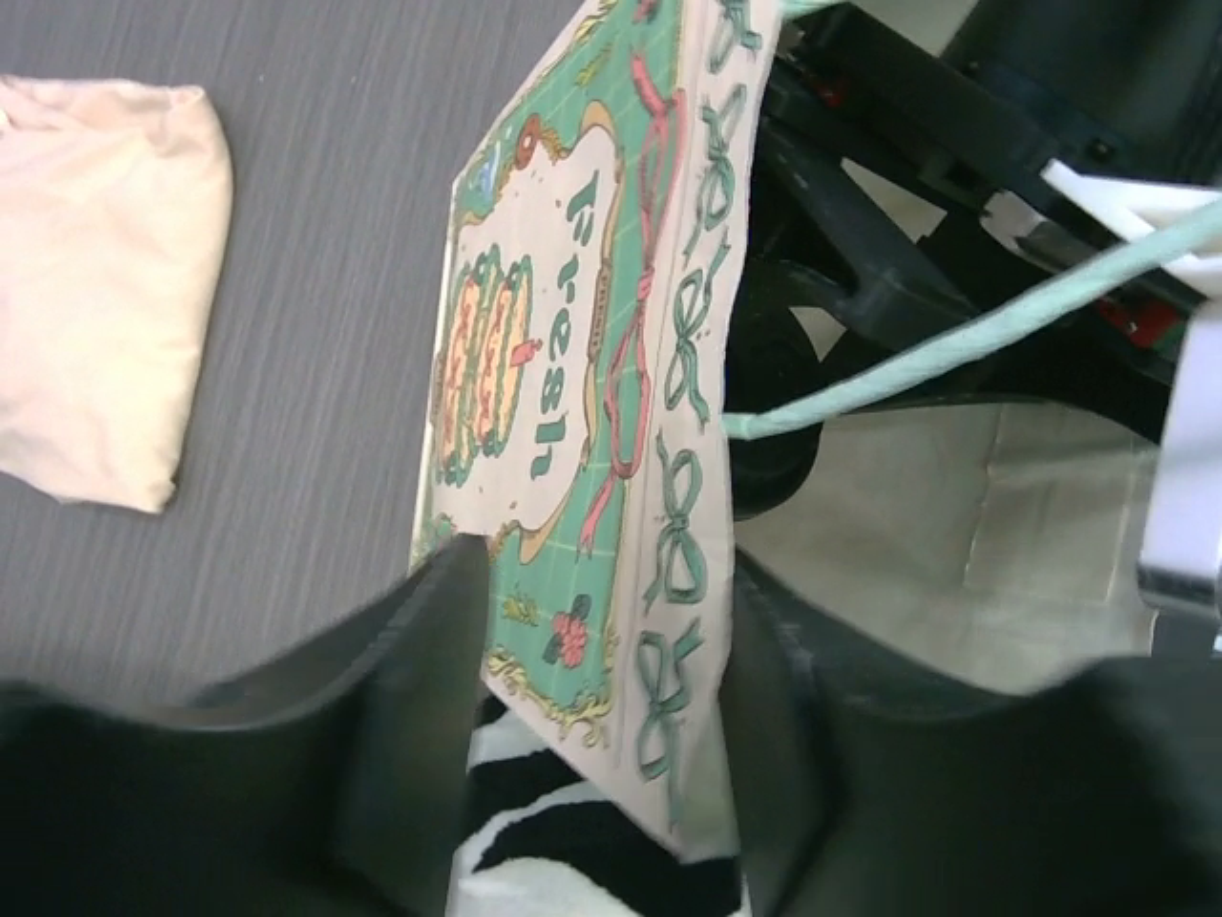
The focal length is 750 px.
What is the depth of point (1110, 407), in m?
0.168
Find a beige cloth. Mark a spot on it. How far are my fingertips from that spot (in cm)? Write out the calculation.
Where the fingertips would meet: pixel (595, 554), depth ≈ 14.9 cm
Beige cloth: pixel (117, 180), depth ≈ 45.4 cm
Forward = object depth − fingertip depth = 45.4 − 14.9 = 30.5 cm
Right of the fingertips ≈ -30.0 cm
Down from the fingertips ≈ -19.1 cm
Total distance = √(forward² + right² + down²) = √(30.5² + (-30.0)² + (-19.1)²) = 46.9 cm
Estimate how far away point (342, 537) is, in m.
0.430
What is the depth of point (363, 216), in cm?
44.8
